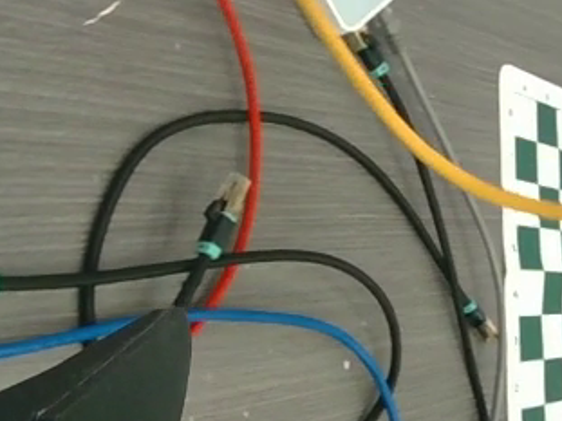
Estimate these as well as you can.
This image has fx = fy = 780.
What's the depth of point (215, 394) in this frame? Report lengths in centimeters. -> 41.0 cm.
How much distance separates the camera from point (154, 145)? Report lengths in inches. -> 15.6 in.
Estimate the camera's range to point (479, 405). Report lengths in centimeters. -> 56.0 cm.
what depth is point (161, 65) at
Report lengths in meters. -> 0.409 m.
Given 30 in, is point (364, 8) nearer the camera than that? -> Yes.
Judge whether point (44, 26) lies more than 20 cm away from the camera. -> Yes.
